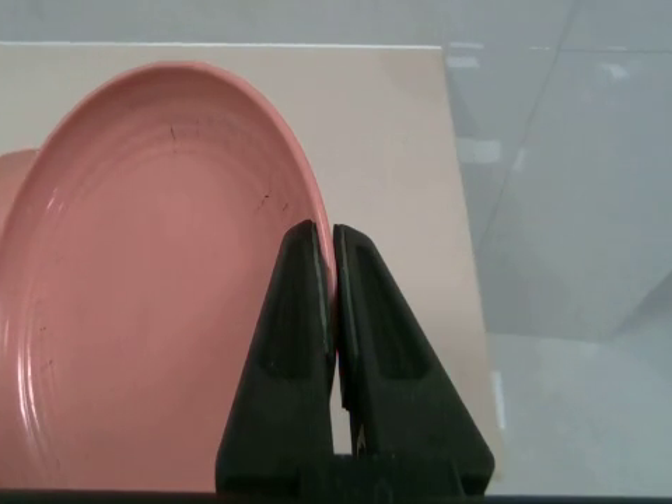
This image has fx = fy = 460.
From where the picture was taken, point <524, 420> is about 1164 millimetres away.
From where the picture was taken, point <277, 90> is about 636 millimetres away.
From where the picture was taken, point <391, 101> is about 620 millimetres away.
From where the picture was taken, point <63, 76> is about 666 millimetres away.
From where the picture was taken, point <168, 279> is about 160 millimetres away.
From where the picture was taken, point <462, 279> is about 442 millimetres away.
